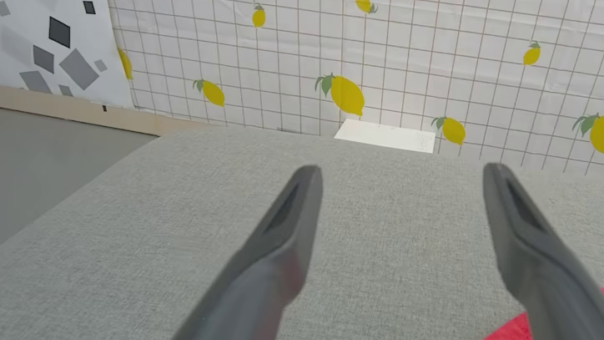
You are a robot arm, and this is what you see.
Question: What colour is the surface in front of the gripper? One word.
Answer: Grey

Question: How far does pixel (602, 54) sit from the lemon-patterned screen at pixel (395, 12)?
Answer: ~42.3 cm

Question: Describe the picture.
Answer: Two gripper fingers reach over a grey fabric-like surface, with a white grid-patterned backdrop printed with lemons behind it and a bit of red at the lower right.

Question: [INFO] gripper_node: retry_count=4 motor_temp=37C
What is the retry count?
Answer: 4 retries

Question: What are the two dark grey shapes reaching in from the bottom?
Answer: They are the fingers of a gripper.

